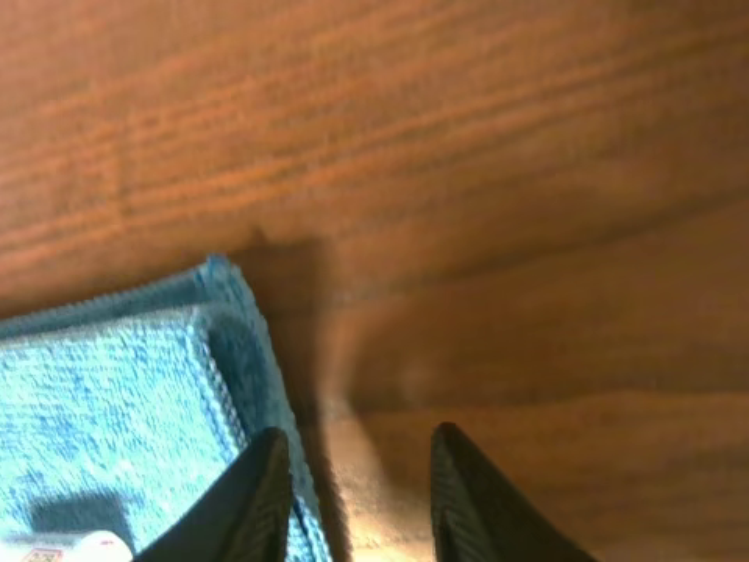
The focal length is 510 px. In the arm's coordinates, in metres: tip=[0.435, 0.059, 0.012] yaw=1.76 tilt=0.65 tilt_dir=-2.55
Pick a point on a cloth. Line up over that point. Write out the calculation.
Cloth: pixel (60, 420)
Going straight down, the gripper lands at: (375, 448)
Offset right in the image ≈ -0.068 m
Offset up in the image ≈ 0.005 m
Image right, in the arm's axes = (cos(yaw), sin(yaw)) = (cos(1.76), sin(1.76)) = (-0.188, 0.982)
Image up, in the arm's axes = (-sin(yaw), cos(yaw)) = (-0.982, -0.188)
Move = offset right × image right + offset up × image up = -0.068 × (-0.188, 0.982) + 0.005 × (-0.982, -0.188) = (0.008, -0.068) m
Target = tip + move = (0.435, 0.059) + (0.008, -0.068) = (0.443, -0.009) m
Length of the move = √(0.008² + (-0.068)²) = 0.068 m
Lined up already (within 0.02 m)? 0.068 ≥ 0.02, so no
